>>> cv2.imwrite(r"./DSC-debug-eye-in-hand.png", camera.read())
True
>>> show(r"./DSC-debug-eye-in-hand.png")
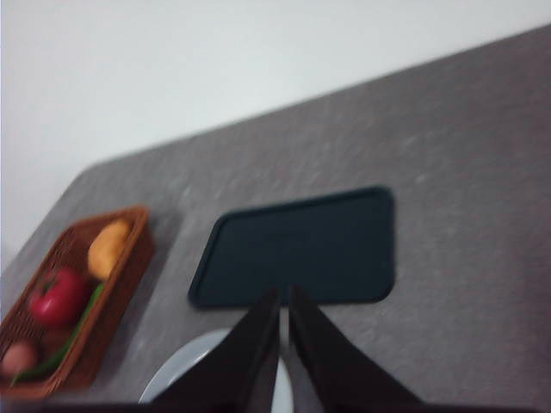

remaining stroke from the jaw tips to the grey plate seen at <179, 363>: 0.24 meters.
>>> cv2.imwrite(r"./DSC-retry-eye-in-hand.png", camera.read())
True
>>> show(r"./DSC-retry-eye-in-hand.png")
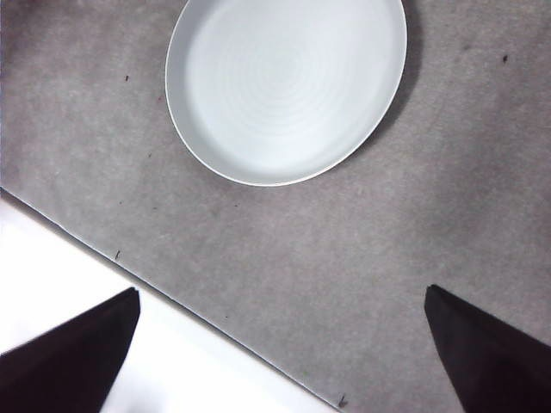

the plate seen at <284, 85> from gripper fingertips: 0.21 meters.
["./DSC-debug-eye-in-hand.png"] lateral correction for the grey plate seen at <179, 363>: 0.12 meters to the left.
